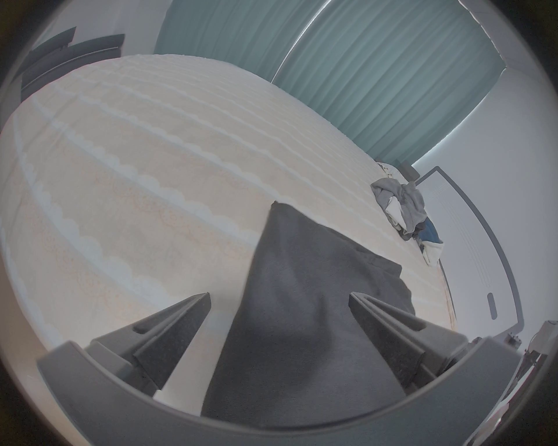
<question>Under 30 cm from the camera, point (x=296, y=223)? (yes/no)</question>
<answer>Yes.</answer>
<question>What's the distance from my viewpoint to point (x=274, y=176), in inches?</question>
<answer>8.3 in.</answer>
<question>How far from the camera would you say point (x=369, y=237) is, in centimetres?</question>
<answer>27.6 cm.</answer>
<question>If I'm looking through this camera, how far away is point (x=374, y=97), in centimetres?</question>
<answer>97.3 cm.</answer>
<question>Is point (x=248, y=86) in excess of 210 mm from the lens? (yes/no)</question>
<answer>Yes.</answer>
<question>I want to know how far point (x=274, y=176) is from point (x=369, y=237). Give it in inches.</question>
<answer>8.8 in.</answer>
